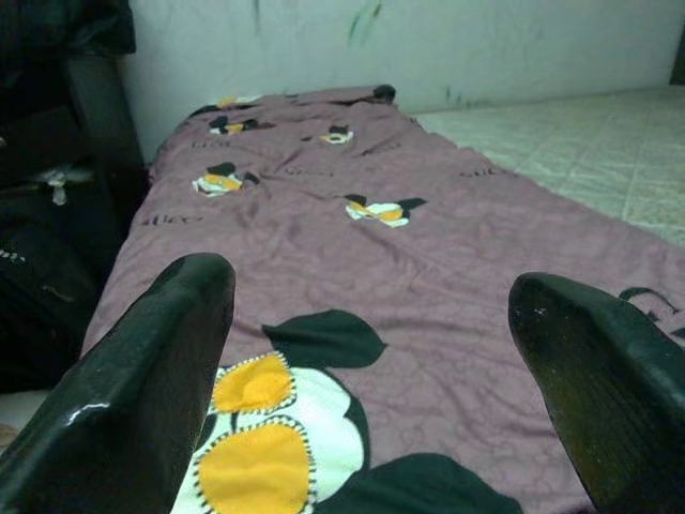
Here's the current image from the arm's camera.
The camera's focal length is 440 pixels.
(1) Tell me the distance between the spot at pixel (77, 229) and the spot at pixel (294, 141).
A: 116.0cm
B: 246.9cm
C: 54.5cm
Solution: C
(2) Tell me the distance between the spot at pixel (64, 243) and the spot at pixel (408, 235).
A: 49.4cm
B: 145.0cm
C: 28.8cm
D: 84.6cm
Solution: D
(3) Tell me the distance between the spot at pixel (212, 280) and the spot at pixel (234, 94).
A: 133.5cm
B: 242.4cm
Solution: A
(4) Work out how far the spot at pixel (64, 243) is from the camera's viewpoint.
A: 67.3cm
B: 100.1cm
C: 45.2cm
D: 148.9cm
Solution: B
